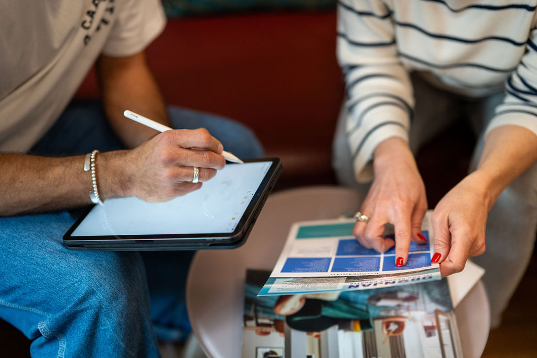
> What would the white stylus measure tip to tip (cm)? Round it.
Measured end to end, the white stylus is approximately 16 centimetres.
> How far back from the lens is the white beaded bracelet at (94,177) (cm)? Round it.
The estimated depth of the white beaded bracelet at (94,177) from the camera is 82 centimetres.
> Estimate, in the real 3D scene, the distance from the tablet at (182,214) to the brochure at (344,260). Measure in cm. Round it.
The Euclidean distance from the tablet at (182,214) to the brochure at (344,260) measures 22 centimetres.
> Estimate the distance between the camera and the tablet. Measure in cm. Round it.
From the lens, the tablet is about 81 centimetres away.
> Estimate the distance that separates the white stylus at (167,128) and the white beaded bracelet at (94,177). Measure in cm. Round it.
The white beaded bracelet at (94,177) lies at a distance from the white stylus at (167,128) of about 12 centimetres.
> How long is the white beaded bracelet at (94,177) at its longest point (cm)? Round it.
In the real world, the longest dimension of the white beaded bracelet at (94,177) is about 7 centimetres.
> Need to know how long the tablet is before moving on. Measure in cm. Round it.
Based on the photo, the length of the tablet is estimated at 26 centimetres.
